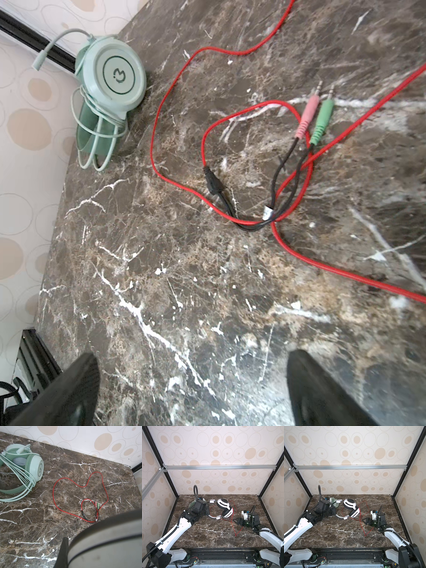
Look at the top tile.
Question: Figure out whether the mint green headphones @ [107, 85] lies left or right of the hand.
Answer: left

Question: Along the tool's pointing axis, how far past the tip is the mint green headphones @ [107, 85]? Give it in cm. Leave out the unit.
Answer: 38.3

